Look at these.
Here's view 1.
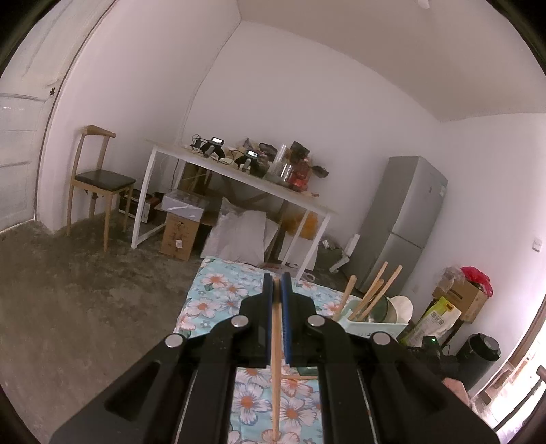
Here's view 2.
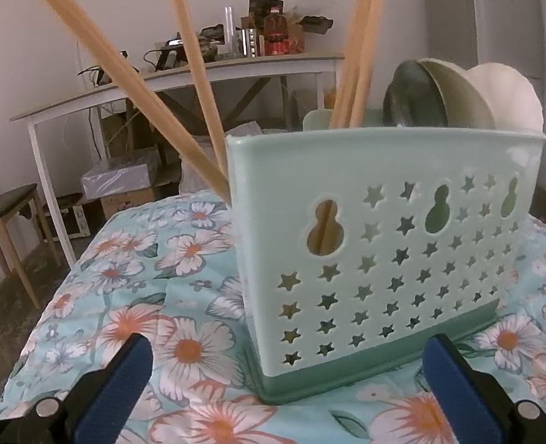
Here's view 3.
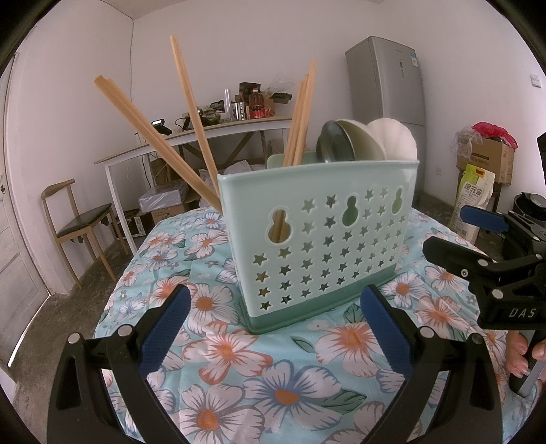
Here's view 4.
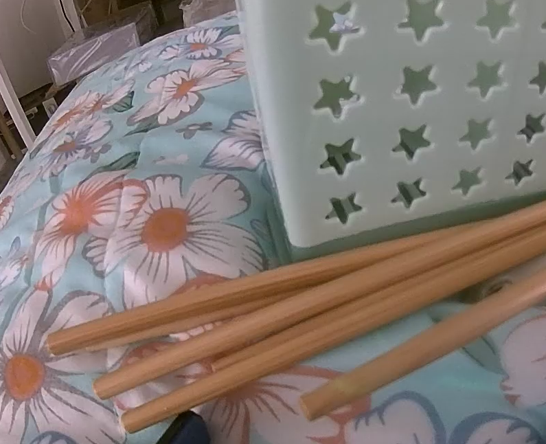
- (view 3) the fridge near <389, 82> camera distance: 1.4 m
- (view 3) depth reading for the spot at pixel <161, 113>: 1.8 m
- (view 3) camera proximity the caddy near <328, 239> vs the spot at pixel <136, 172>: the caddy near <328, 239>
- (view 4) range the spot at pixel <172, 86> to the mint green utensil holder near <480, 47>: 0.2 m
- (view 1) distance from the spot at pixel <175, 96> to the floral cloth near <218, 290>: 2.2 m
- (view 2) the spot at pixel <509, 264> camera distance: 0.2 m
